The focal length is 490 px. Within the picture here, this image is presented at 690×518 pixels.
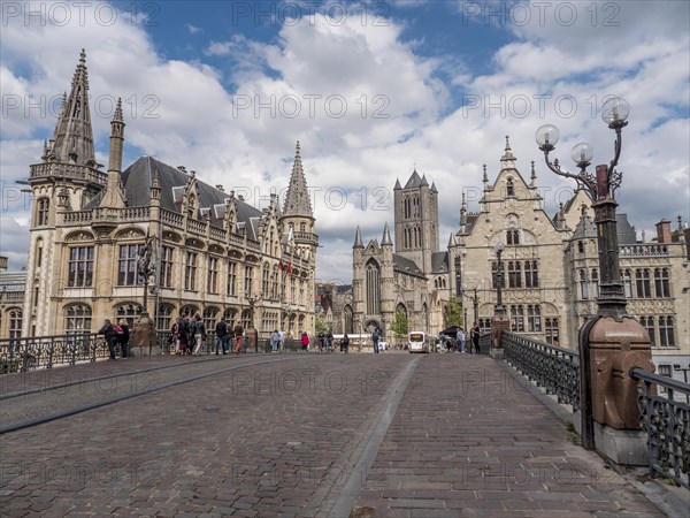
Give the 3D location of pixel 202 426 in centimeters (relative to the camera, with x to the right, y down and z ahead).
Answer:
(-225, 265, 774)

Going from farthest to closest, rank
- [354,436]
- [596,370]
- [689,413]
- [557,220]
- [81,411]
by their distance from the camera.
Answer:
[557,220], [81,411], [354,436], [596,370], [689,413]

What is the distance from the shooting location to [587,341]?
19.9 feet

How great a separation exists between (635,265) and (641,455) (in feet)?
128

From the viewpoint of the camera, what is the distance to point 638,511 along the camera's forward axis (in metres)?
4.25

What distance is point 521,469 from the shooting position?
5402 millimetres

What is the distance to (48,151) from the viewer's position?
1487 inches

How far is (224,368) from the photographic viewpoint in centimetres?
1564

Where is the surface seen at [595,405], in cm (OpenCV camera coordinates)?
(304, 178, 593)

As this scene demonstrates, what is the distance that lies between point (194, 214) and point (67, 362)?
63.6 ft

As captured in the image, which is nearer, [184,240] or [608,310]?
[608,310]

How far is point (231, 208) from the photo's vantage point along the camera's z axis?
40781mm

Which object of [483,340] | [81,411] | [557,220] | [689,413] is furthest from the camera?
[557,220]

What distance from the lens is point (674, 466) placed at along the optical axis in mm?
4602

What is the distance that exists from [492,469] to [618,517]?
1.46 meters

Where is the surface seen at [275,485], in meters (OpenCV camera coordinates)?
(-0.73, 2.37, 5.12)

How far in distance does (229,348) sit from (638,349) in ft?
81.9

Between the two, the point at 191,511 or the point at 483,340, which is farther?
the point at 483,340

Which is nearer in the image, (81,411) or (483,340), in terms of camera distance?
(81,411)

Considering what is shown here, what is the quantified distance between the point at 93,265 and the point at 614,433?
32700 millimetres

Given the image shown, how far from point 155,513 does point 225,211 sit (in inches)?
1525

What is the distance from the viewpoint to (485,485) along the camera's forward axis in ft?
16.1

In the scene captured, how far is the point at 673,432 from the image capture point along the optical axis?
4.56 m
